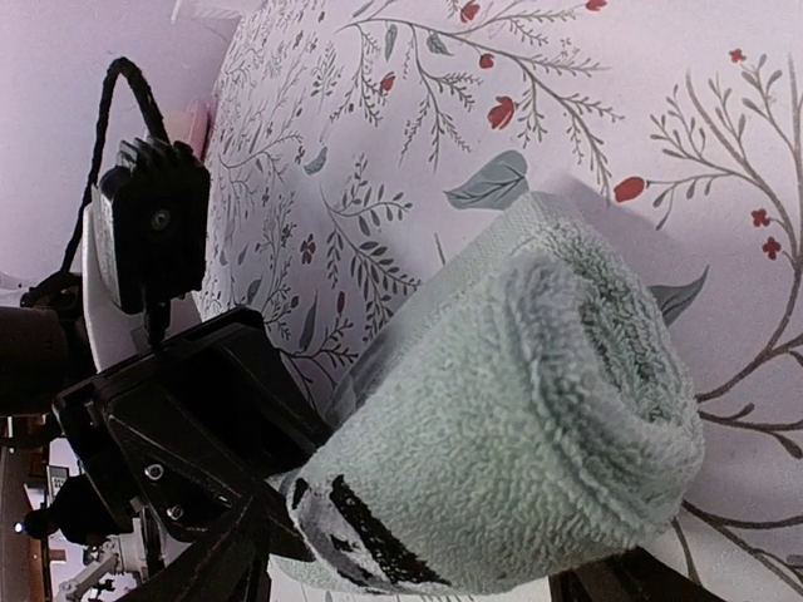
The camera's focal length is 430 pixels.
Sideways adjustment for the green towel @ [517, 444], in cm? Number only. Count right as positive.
+1.5
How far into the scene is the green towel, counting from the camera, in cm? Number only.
5.7
